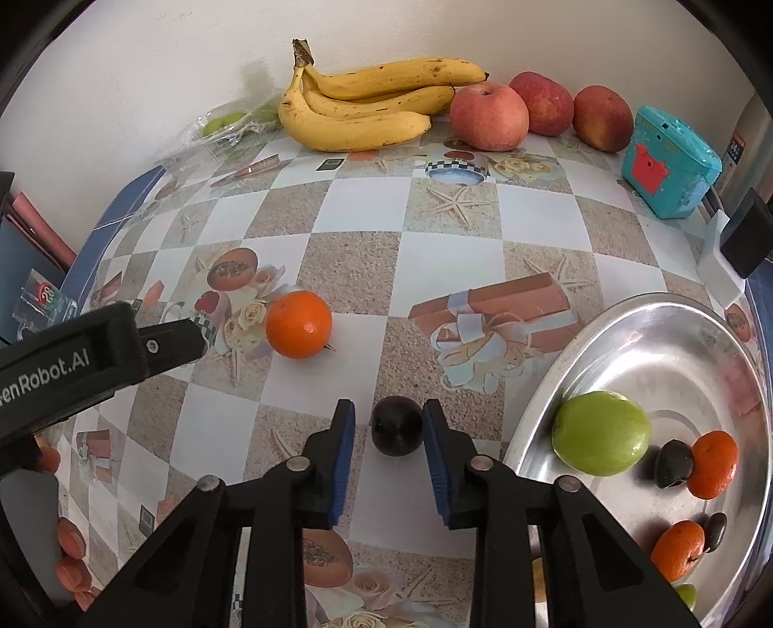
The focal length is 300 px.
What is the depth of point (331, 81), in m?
0.22
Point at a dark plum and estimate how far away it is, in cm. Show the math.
Location: (396, 431)
Edge pixels: (396, 395), (396, 457)
Apparent size = 457 - 395 = 62 px
Actual size ≈ 2.7 cm
Depth = focal length * actual size / apparent size = 300 * 2.7 / 62 = 13.1 cm
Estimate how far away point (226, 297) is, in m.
0.20
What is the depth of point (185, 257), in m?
0.23
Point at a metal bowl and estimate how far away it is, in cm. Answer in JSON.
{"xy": [570, 358], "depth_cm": 10.6}
